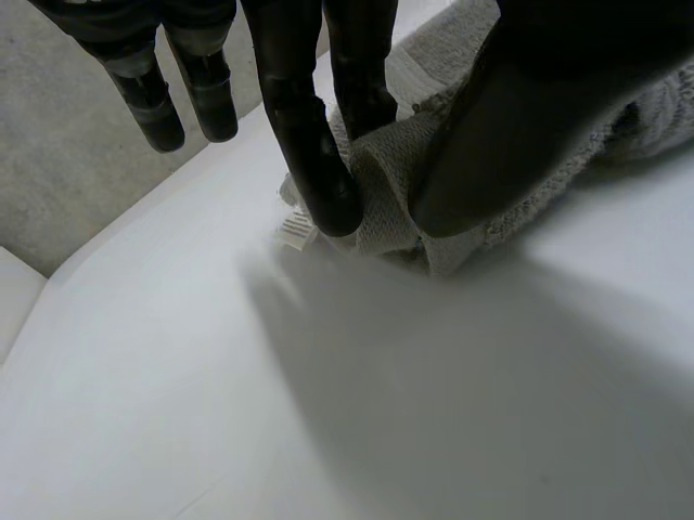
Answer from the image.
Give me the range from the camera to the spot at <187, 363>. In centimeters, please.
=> Approximately 20.9 centimeters.
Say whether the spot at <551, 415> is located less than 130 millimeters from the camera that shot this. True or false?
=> True.
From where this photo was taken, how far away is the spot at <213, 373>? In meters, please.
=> Approximately 0.191 meters.
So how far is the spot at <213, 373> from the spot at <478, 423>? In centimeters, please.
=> Approximately 12.6 centimeters.
